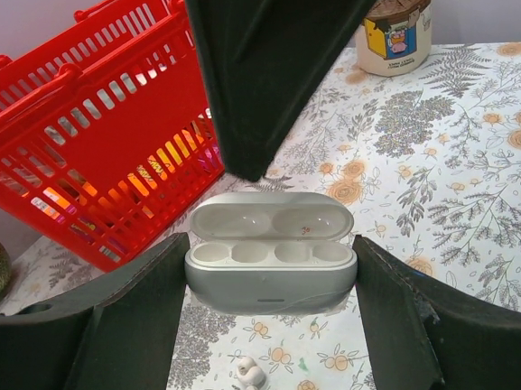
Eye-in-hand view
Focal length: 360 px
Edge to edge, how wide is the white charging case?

about 6.4 centimeters

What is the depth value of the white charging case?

about 13.1 centimeters

